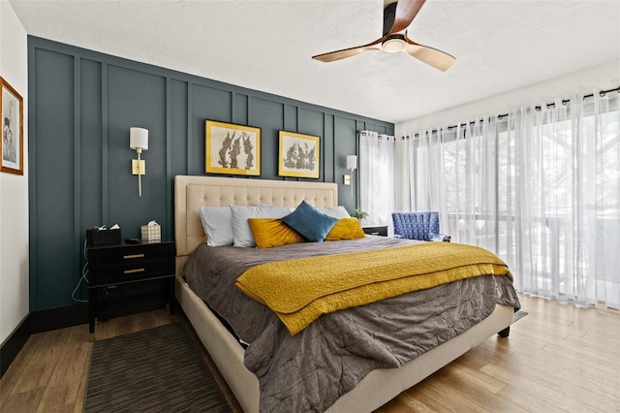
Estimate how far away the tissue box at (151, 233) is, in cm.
291.0
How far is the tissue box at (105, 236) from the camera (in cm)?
260.0
